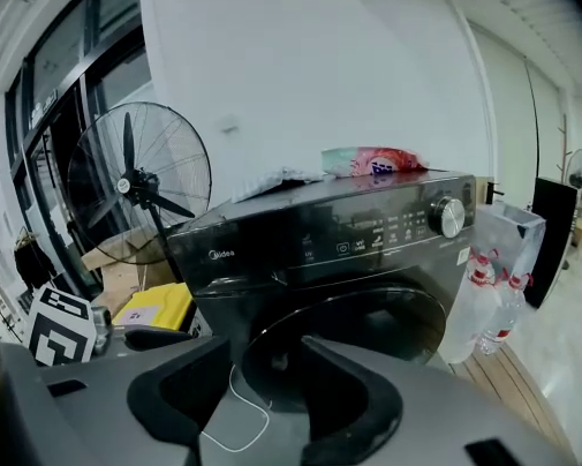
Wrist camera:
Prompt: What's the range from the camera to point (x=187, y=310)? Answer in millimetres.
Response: approximately 541 mm

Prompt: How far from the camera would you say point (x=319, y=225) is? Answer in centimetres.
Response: approximately 24.1 cm

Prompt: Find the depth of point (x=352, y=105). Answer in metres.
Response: approximately 0.842 m

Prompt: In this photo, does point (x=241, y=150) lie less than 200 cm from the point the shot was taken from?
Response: yes

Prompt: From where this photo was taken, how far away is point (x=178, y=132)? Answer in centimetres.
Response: approximately 62.5 cm

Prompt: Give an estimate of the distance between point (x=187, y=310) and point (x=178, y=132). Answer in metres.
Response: approximately 0.761 m

